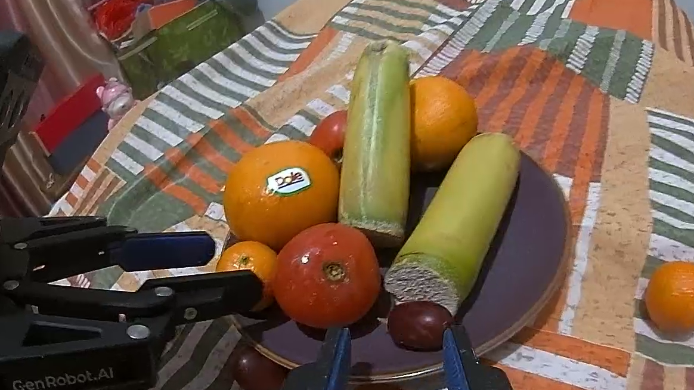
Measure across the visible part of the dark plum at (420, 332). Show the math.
Actual size ≈ 2.0 cm
Endpoints: (420, 301), (420, 351)
Size in the image = 351 − 301 = 50 px
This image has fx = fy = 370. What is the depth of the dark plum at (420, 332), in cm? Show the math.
Distance from the camera = focal length × actual size ÷ size in the image = 370 × 2.0 ÷ 50 = 14.8 cm
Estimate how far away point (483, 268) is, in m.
0.17
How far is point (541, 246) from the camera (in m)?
0.16
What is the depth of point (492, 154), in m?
0.18
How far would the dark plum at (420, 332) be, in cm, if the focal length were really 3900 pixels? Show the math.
Distance from the camera = focal length × actual size ÷ size in the image = 3900 × 2.0 ÷ 50 = 156.0 cm
